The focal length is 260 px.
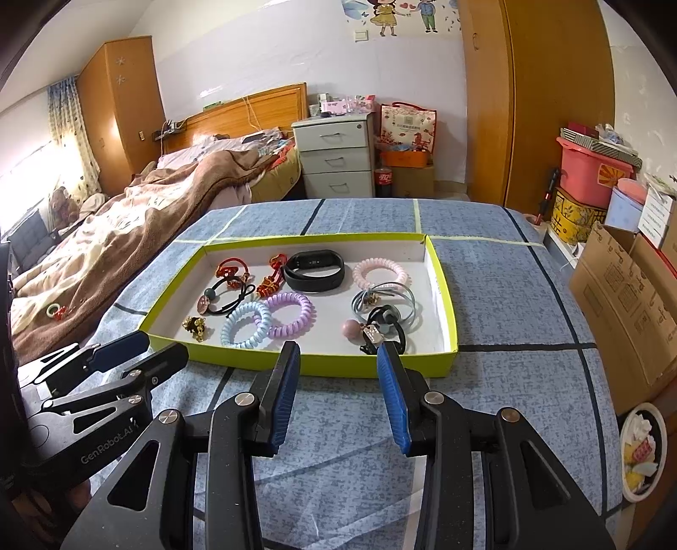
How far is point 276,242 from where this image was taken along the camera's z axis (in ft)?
0.95

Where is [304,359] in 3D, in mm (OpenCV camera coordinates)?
(-21, 50, 168)

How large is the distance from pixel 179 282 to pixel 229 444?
260mm

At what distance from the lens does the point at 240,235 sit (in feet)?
1.24

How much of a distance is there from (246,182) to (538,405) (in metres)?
1.13

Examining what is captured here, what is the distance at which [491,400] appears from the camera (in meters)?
0.15

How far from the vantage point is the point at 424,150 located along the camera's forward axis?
54.00 inches

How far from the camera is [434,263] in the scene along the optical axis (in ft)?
0.76

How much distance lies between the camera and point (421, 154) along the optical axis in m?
1.36

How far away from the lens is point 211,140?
1.56 metres

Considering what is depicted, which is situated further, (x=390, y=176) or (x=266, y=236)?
(x=390, y=176)

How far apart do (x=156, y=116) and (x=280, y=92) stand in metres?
1.30

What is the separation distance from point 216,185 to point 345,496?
2.950ft

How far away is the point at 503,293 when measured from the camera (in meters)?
0.22

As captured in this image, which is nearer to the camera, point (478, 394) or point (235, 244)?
point (478, 394)

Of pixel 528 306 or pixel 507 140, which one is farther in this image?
pixel 507 140

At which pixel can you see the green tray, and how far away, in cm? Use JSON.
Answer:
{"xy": [440, 363], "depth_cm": 15.6}

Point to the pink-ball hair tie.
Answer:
(381,324)

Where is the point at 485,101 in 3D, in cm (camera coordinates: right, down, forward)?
(70.3, -86.6, 85.4)
